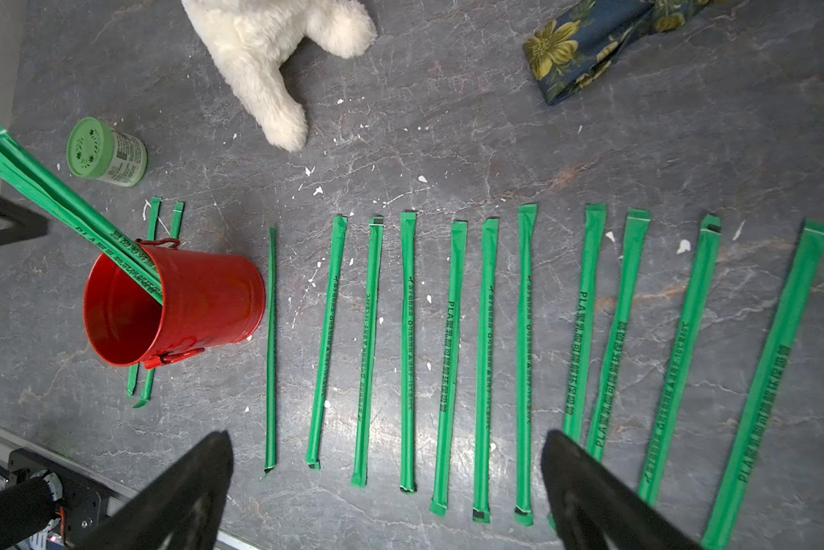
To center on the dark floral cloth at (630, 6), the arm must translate right.
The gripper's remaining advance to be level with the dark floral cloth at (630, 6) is 223mm.
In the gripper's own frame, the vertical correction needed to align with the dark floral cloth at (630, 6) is 139mm up.
